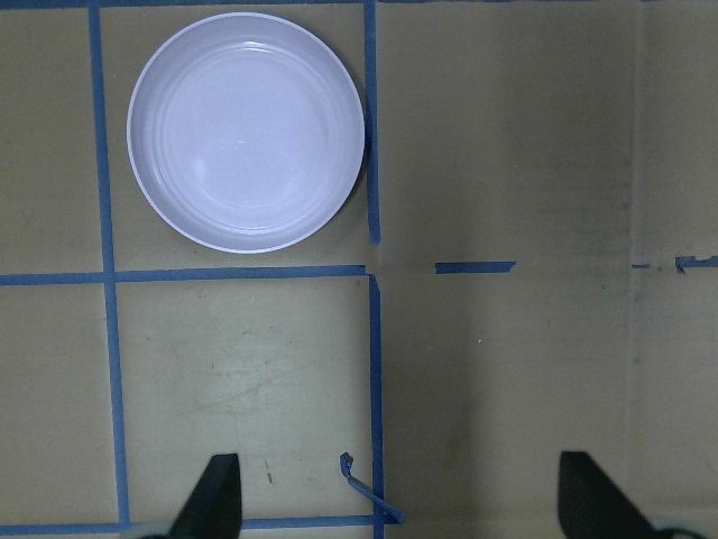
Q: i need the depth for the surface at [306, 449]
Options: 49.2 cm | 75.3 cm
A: 49.2 cm
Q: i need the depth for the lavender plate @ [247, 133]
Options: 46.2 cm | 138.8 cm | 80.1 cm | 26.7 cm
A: 46.2 cm
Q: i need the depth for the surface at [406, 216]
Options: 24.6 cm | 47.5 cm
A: 47.5 cm
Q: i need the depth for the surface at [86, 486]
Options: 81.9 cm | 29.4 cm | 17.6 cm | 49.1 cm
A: 49.1 cm
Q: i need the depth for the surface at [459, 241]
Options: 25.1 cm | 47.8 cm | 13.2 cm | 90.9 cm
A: 47.8 cm
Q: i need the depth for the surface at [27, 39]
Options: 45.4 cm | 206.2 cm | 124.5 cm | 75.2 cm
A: 45.4 cm
